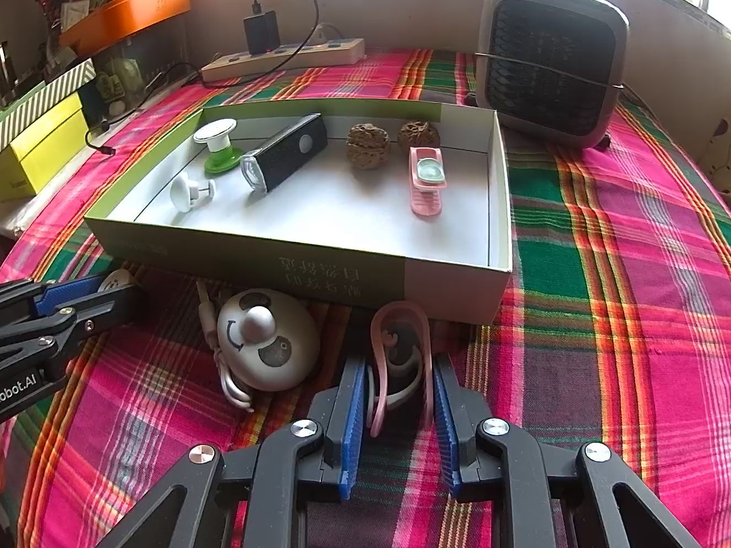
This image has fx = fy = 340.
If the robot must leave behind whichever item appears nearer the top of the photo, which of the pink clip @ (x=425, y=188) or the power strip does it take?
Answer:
The pink clip.
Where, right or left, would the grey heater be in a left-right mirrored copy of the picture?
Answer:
Left.
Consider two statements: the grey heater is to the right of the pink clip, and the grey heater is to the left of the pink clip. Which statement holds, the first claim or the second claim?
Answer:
The first claim.
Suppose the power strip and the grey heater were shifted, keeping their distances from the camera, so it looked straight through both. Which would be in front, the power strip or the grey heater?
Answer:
The grey heater.
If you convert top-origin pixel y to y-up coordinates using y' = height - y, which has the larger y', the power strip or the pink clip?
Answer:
The power strip.
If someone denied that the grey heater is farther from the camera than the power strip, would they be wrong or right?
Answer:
Right.
